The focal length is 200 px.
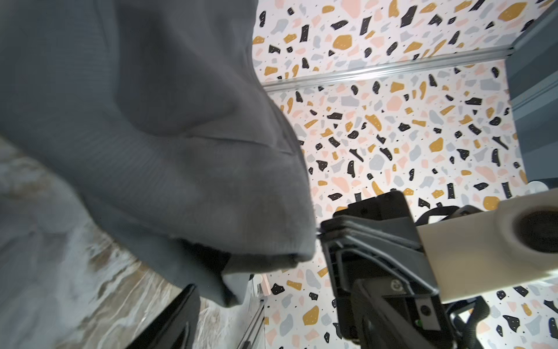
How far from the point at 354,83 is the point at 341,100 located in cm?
8.6

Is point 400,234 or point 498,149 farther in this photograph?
point 498,149

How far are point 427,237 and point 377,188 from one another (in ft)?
2.000

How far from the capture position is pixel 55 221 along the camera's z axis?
10.5 centimetres

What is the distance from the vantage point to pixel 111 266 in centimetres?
13.4

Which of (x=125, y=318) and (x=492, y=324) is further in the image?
(x=492, y=324)

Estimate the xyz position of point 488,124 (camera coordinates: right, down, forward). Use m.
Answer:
(0.774, -0.205, 0.709)

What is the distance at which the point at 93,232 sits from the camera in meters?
0.124

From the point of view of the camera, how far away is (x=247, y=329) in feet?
1.420

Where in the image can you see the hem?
(256, 241)

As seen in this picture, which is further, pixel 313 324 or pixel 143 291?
pixel 313 324

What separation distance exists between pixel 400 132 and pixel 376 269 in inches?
29.76

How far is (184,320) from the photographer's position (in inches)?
3.01

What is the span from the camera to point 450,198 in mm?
680

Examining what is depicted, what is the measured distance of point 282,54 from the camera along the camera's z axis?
666 millimetres

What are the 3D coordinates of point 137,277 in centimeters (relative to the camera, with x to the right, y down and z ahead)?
(-10.9, 6.8, 15.4)

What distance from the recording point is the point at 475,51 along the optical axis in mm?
706

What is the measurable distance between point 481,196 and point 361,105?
50.4cm
